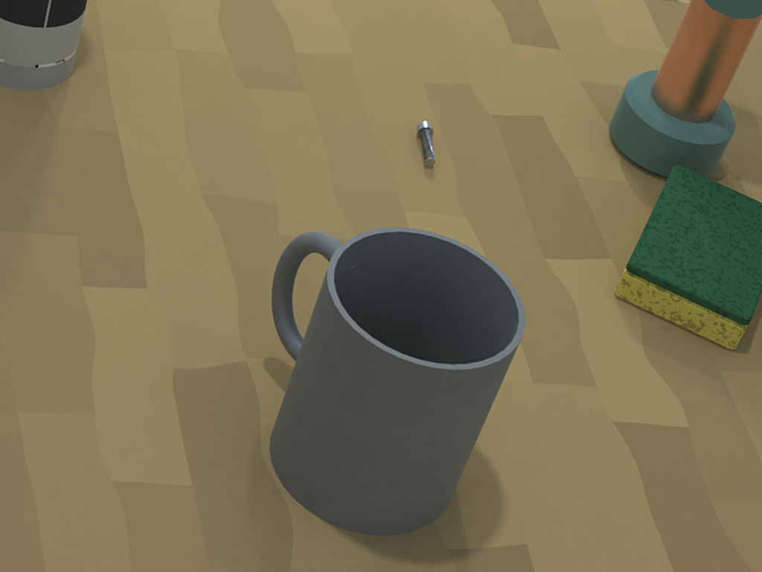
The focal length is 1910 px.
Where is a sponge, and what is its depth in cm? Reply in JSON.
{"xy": [699, 258], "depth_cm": 104.0}
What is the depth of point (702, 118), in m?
1.122
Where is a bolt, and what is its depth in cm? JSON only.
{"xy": [426, 141], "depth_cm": 108.3}
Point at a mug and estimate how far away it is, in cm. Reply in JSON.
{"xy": [376, 401], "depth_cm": 80.7}
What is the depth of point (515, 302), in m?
0.838
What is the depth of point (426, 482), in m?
0.843
